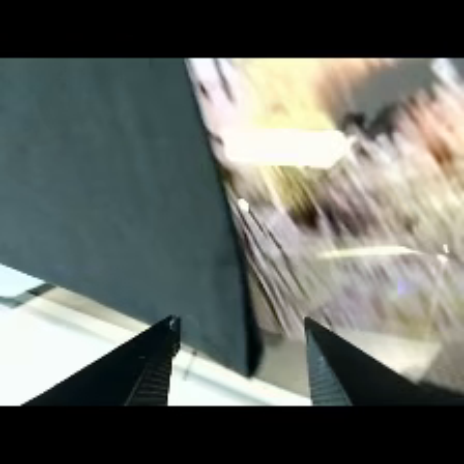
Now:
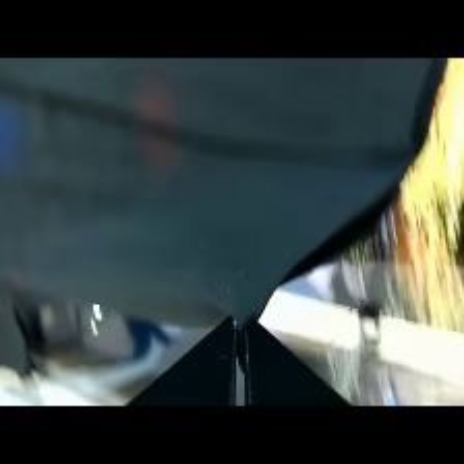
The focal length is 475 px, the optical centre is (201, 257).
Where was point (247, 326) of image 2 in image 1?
on the gripper
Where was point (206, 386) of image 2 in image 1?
on the gripper
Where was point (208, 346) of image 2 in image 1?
on the gripper
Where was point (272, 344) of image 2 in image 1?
on the gripper
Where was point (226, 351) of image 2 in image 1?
on the gripper
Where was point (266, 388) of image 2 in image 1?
on the gripper
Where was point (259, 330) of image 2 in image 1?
on the gripper
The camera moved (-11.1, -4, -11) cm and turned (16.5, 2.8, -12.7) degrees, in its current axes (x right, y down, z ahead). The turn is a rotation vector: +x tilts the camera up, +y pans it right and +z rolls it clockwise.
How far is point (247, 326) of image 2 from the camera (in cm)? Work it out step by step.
Same point in image 1: it moves with the camera, so can't triangulate
Estimated depth ~ 15.5 cm
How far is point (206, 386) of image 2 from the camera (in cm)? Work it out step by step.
Same point in image 1: it moves with the camera, so can't triangulate
Estimated depth ~ 11.2 cm
